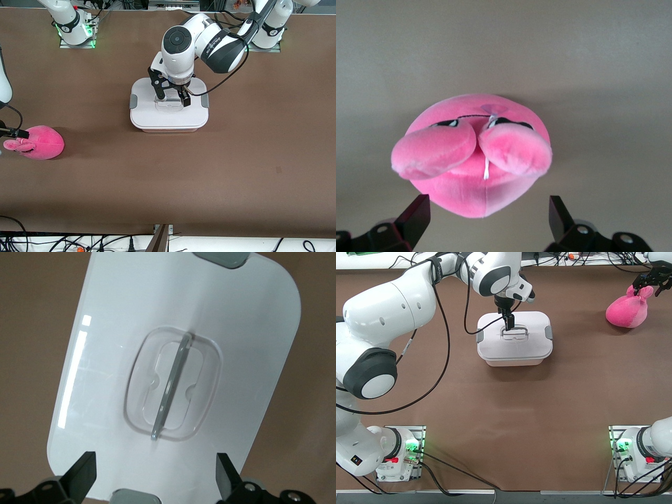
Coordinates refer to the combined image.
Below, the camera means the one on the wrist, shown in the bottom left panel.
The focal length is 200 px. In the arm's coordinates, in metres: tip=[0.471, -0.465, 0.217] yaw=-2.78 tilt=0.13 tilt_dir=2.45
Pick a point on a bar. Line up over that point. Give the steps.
Bar: pixel (171, 385)
Where the gripper would land: (156, 421)
Error right in the picture: about 0.018 m
Error up in the picture: about 0.043 m
Picture right, in the arm's axes = (cos(yaw), sin(yaw)) = (cos(-2.78), sin(-2.78)) = (-0.935, -0.354)
Picture up, in the arm's axes = (-sin(yaw), cos(yaw)) = (0.354, -0.935)
Move = error right * picture right + error up * picture up = 0.018 * (-0.935, -0.354) + 0.043 * (0.354, -0.935) = (-0.002, -0.047) m
Goal = tip + move = (0.471, -0.465) + (-0.002, -0.047) = (0.469, -0.512) m
Length of the move = sqrt((-0.002)^2 + (-0.047)^2) = 0.047 m
Lined up to begin with (within 0.02 m)? 0.047 >= 0.02, so no
